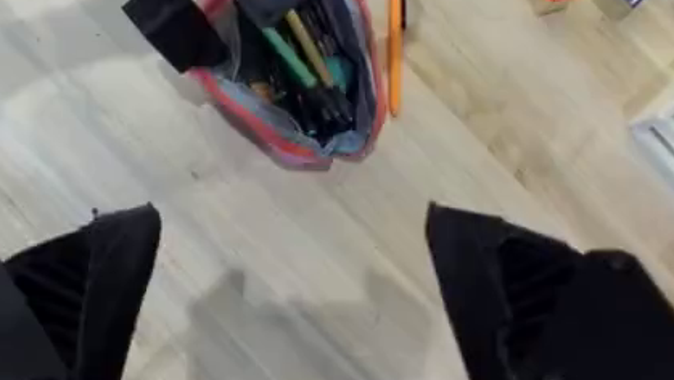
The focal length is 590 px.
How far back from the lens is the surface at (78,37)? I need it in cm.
50.2cm or so.
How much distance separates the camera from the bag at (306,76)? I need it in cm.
Close to 49.0cm.
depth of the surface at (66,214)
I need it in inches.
19.1in from the camera.
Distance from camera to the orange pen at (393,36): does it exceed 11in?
Yes.
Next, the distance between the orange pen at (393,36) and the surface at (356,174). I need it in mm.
Straight line: 131mm.
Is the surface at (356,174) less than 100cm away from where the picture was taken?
Yes.
